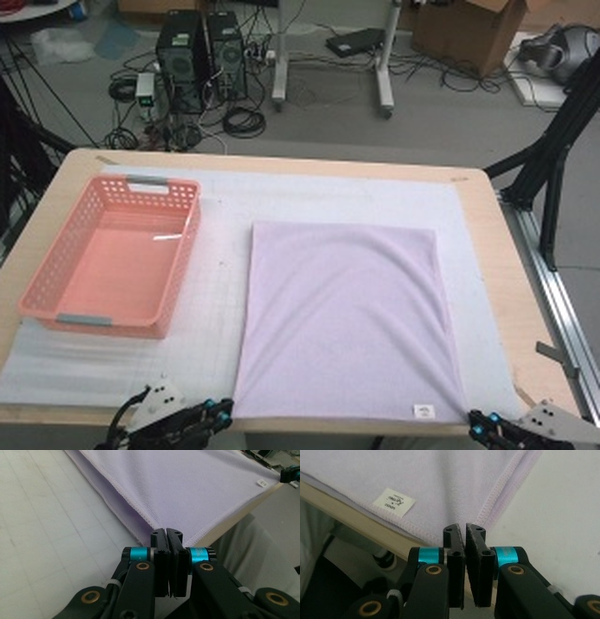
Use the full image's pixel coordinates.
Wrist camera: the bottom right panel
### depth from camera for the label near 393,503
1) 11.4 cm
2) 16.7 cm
2)

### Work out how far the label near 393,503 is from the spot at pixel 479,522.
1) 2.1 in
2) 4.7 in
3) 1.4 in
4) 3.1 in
4)

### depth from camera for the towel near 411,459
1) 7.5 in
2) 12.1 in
1)

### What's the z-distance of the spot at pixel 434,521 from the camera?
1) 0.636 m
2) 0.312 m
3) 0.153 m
3)

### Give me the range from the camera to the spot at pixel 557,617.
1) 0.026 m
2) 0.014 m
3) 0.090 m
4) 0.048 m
4)

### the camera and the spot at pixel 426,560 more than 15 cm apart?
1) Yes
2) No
2)

